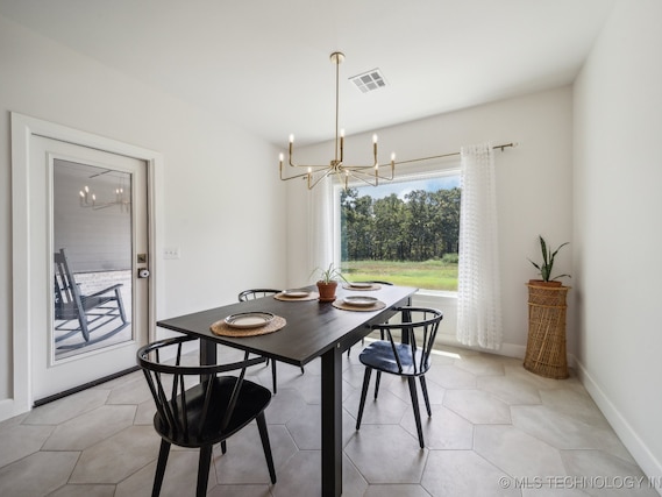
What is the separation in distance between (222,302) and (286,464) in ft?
7.43

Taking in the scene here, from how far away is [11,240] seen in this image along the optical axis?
195 cm

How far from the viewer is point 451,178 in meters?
3.26

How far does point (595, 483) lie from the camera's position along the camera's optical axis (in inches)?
52.8

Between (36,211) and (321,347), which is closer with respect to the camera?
(321,347)

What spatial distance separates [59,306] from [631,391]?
3.98 m

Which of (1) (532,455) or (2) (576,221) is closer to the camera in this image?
(1) (532,455)

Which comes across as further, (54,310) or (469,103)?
(469,103)

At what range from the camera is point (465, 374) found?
98.2 inches

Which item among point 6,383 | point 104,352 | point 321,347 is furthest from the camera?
point 104,352

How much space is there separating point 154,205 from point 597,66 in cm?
390

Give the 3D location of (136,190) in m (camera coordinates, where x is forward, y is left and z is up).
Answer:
(2.68, 1.84, 0.55)

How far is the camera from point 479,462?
4.90ft

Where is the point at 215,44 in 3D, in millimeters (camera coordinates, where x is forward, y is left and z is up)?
(2129, 872, 1549)

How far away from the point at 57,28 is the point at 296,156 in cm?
275

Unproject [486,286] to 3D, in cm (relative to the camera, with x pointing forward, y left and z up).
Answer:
(283, -162, -40)

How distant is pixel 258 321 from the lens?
154 centimetres

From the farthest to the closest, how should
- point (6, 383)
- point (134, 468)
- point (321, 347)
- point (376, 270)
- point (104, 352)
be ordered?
point (376, 270)
point (104, 352)
point (6, 383)
point (134, 468)
point (321, 347)

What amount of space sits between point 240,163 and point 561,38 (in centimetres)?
333

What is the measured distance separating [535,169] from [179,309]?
391 centimetres

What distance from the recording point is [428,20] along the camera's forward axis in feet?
6.12

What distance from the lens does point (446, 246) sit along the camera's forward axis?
10.9 ft

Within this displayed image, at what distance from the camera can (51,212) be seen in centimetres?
217
